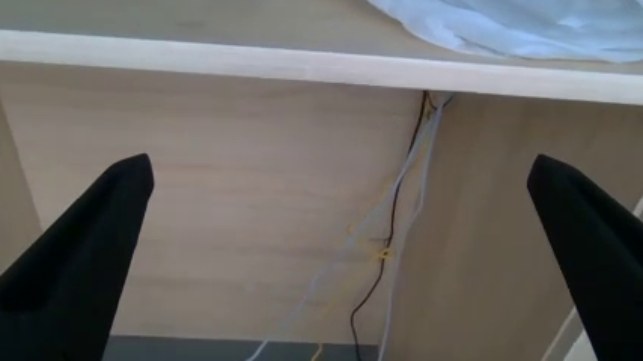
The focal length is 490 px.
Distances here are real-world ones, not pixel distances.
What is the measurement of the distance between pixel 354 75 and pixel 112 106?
635mm

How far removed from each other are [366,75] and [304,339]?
99.9 cm

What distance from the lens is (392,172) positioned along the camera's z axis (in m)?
0.878

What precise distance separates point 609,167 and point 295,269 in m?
0.723

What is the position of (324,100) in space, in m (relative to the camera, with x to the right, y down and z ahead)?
(0.003, -0.129, 0.789)

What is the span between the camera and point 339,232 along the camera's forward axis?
96.6cm

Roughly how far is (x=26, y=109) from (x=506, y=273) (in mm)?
758

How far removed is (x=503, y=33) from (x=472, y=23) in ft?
0.060

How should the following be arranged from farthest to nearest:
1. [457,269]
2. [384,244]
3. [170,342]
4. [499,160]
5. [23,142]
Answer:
1. [170,342]
2. [384,244]
3. [23,142]
4. [457,269]
5. [499,160]

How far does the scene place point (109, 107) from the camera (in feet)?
2.556

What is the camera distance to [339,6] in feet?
1.079

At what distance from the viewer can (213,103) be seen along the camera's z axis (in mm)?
783

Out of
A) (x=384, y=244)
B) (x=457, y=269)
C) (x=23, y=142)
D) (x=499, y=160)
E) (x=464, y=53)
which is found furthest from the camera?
(x=384, y=244)

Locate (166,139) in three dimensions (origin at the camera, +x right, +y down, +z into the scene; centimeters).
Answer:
(-26.7, -7.0, 82.0)

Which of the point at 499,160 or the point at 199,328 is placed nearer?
the point at 499,160

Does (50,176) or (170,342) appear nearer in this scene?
(50,176)

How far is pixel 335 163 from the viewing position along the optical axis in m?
0.865

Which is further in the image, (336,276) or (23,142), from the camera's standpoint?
(336,276)

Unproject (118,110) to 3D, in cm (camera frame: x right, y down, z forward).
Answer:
(-33.5, -11.4, 78.4)

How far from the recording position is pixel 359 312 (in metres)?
1.095

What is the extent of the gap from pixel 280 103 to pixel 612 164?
0.507m

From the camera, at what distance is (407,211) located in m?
0.915

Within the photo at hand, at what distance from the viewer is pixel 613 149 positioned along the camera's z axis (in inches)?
15.66
